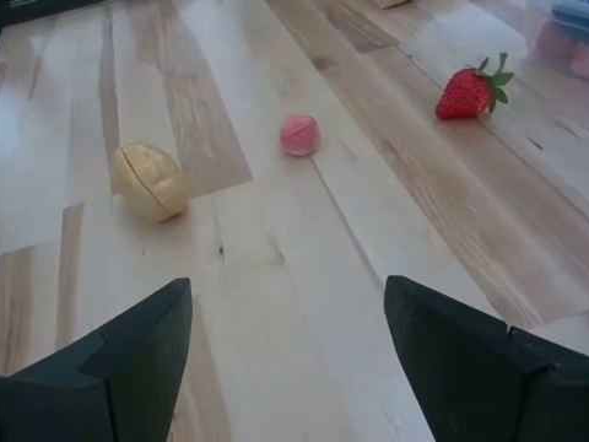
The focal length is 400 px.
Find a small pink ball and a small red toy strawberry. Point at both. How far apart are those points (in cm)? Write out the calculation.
Small pink ball: at (301, 134), depth ~ 27.2 cm
Small red toy strawberry: at (473, 93), depth ~ 26.6 cm
Difference in the image plane ~ 11.8 cm
Depth difference = 27.2 - 26.6 = 0.6 cm
Distance = sqrt(difference in the image plane**2 + depth difference**2) = sqrt(11.8**2 + 0.6**2) = 11.8 cm
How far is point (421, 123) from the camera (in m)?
0.29
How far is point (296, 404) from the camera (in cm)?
18.0
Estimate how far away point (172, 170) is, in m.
0.25
